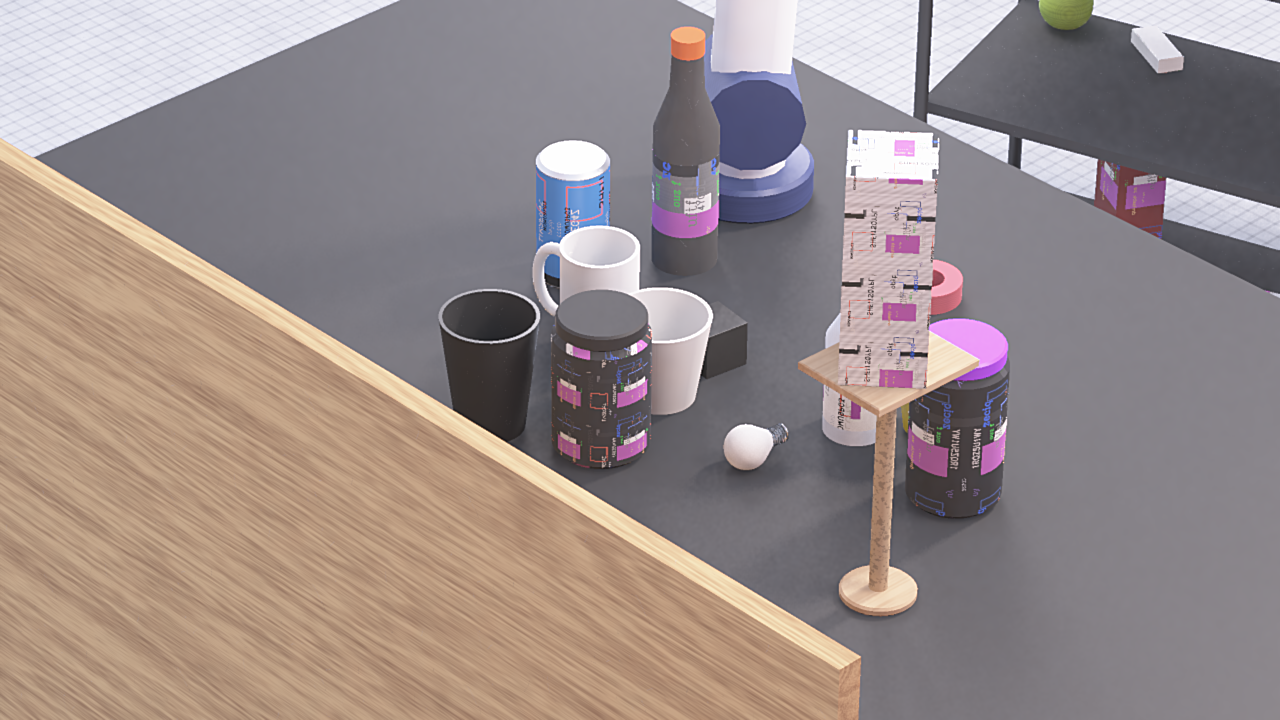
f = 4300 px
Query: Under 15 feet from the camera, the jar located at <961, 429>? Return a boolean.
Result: true
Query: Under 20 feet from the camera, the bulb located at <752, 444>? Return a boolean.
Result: true
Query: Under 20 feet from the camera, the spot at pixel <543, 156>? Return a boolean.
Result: true
